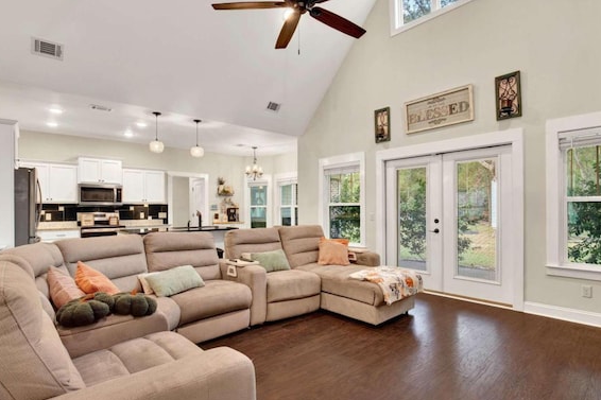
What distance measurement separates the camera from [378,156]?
5.29 m

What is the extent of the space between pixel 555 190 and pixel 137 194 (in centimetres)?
783

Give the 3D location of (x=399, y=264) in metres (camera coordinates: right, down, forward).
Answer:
(1.57, 1.03, 5.09)

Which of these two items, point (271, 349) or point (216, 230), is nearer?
point (271, 349)

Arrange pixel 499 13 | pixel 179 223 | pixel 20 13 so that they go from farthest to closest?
pixel 179 223 → pixel 499 13 → pixel 20 13

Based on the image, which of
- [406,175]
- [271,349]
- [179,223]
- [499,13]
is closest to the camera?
[271,349]

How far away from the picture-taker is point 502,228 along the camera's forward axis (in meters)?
4.02

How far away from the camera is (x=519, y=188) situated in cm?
381

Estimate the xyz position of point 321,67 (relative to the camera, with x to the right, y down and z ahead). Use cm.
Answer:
(36, -234, 576)

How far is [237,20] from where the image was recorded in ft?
14.4

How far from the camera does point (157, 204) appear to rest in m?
8.12

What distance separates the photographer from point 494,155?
13.5 ft

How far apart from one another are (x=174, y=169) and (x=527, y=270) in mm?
7621

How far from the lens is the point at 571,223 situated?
11.7ft

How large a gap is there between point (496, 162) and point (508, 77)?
1009mm

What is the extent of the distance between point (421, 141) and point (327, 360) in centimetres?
346

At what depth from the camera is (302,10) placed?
9.72 ft

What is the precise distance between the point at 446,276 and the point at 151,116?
537 centimetres

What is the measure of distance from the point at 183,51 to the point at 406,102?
3278 millimetres

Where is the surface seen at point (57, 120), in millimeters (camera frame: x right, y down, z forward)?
(-4388, -1434, 5841)

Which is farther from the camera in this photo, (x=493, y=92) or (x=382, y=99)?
(x=382, y=99)

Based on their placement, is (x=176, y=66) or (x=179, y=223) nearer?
(x=176, y=66)

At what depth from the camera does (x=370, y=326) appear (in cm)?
334
